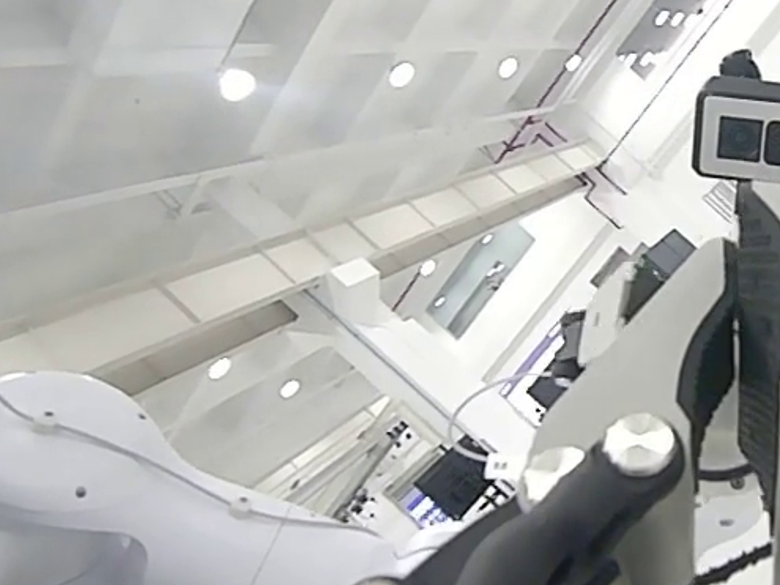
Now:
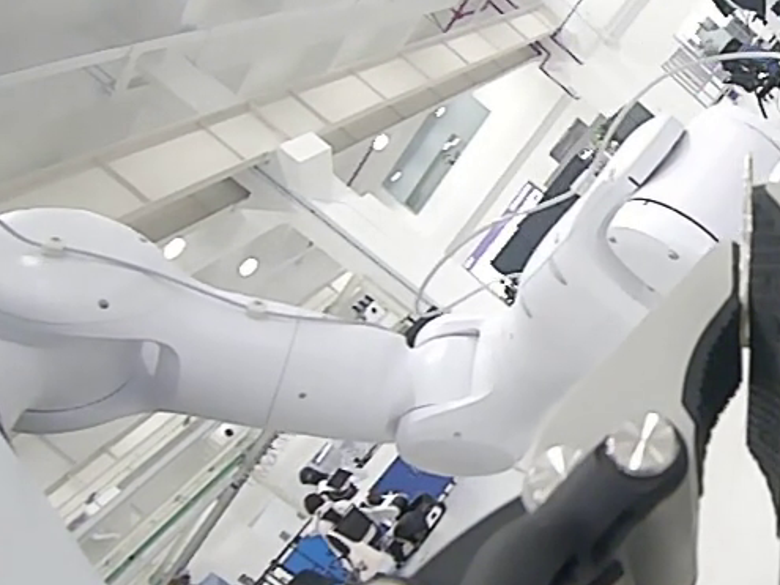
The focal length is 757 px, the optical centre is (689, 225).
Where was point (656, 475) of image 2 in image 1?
on the gripper
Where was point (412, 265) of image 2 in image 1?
[448, 391]
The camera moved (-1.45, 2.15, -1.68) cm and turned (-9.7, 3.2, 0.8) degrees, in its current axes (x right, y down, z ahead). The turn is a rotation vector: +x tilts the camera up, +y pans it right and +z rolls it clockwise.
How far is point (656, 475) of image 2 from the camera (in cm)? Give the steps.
Match in image 1: it moves with the camera, so can't triangulate
Estimated depth ≈ 9.2 cm
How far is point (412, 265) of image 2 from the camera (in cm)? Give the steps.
Match in image 1: (448, 391)
Lens distortion: small
With the camera's turn undone = (448, 391) rotated by (9.7, -3.2, -0.8) degrees = (408, 266)
Disparity in x = 408 - 412 = -4 px, too small to triangulate
Estimated depth ≈ 697.5 cm
